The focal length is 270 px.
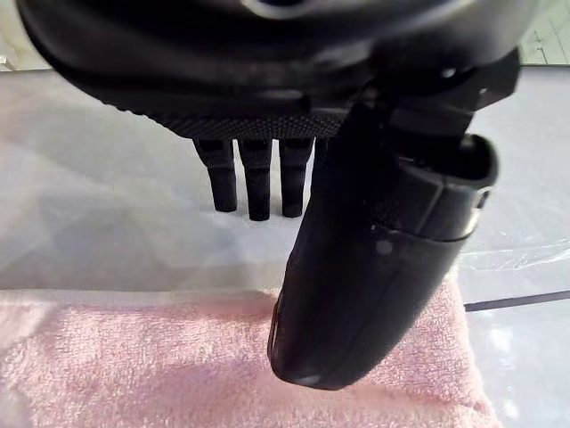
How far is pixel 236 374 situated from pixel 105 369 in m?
0.051

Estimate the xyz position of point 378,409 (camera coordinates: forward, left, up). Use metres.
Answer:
(0.114, -0.034, -0.077)

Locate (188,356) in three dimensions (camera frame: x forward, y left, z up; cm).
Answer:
(11.6, 4.7, -5.6)

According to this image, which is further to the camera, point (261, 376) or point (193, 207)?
point (193, 207)

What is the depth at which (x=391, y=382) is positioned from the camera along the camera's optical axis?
12.1cm

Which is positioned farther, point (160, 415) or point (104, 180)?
point (104, 180)

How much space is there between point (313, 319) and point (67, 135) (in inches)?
9.85

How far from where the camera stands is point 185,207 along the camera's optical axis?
203 mm

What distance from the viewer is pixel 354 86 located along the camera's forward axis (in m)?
0.049

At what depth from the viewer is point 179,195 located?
20.5 cm

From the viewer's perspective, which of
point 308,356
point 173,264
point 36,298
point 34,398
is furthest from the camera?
point 173,264

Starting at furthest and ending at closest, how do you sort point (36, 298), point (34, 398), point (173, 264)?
point (173, 264) → point (36, 298) → point (34, 398)

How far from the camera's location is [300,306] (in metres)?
0.068

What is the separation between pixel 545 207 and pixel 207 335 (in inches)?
11.02

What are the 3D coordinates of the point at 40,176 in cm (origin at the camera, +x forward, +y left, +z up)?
(19.9, 19.0, 3.7)

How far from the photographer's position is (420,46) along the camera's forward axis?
0.043m

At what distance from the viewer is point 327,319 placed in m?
0.063

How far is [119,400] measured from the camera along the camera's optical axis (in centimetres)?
10.4

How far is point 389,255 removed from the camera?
5.2 cm

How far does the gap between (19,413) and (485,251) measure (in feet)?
0.917

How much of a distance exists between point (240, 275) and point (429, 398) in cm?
12.9

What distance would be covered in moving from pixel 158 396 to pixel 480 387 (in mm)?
143

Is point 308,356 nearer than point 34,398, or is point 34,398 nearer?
point 308,356
